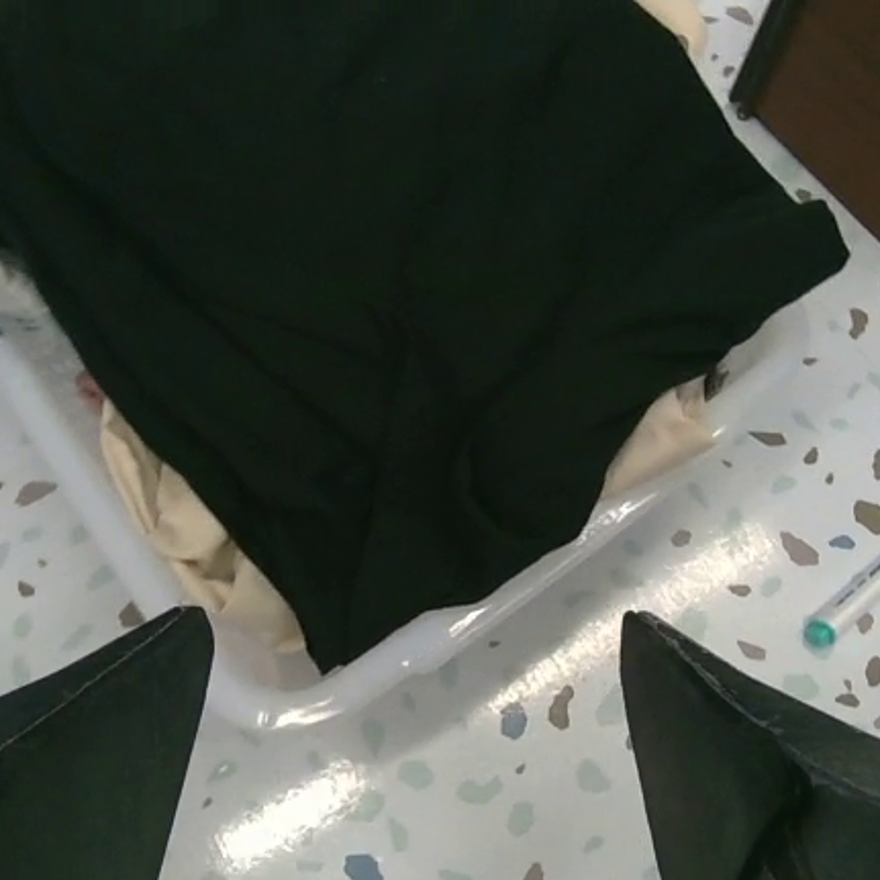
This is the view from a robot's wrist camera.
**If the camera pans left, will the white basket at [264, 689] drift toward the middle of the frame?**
Yes.

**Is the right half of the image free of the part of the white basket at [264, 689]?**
Yes.

